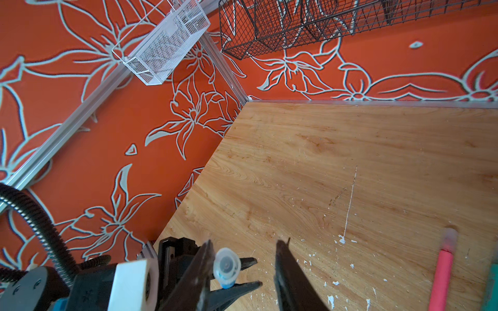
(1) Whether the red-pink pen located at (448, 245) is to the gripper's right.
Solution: yes
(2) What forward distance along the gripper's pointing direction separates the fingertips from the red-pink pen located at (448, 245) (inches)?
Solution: 5.0 in
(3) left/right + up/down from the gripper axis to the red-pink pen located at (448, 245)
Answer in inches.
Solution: 13.5 in to the right / 6.9 in down
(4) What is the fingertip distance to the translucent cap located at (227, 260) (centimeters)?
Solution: 1.6 cm
